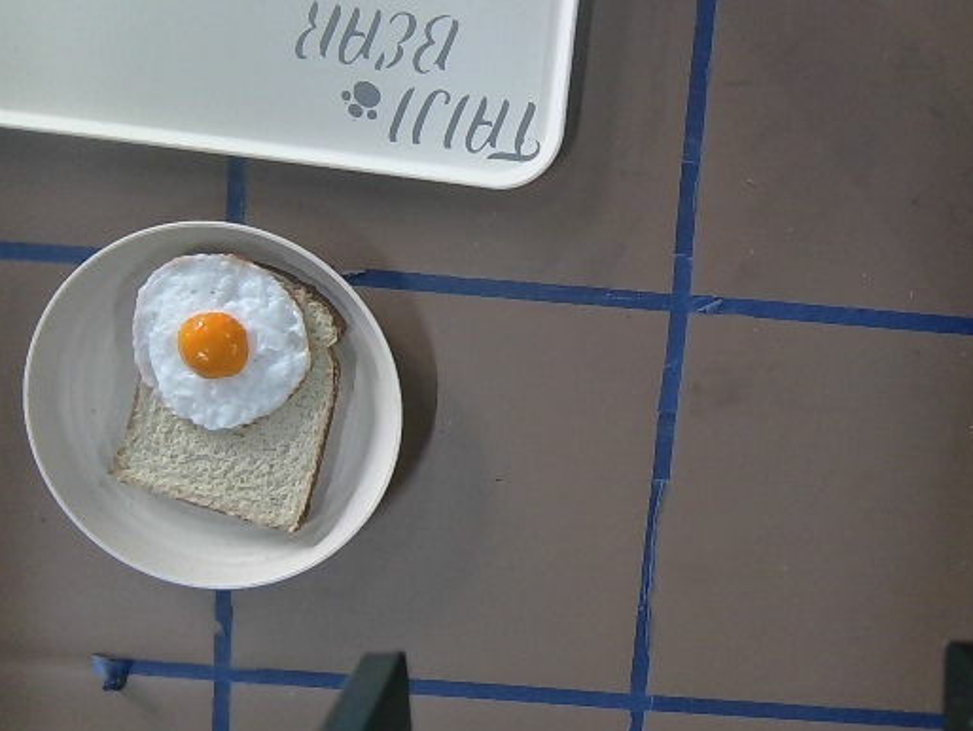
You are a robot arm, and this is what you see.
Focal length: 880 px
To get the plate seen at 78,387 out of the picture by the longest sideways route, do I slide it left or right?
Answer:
Right.
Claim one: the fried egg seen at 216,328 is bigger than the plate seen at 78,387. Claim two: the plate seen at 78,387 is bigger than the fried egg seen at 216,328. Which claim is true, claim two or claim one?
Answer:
Claim two.
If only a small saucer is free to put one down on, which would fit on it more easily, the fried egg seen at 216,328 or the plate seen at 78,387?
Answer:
The fried egg.
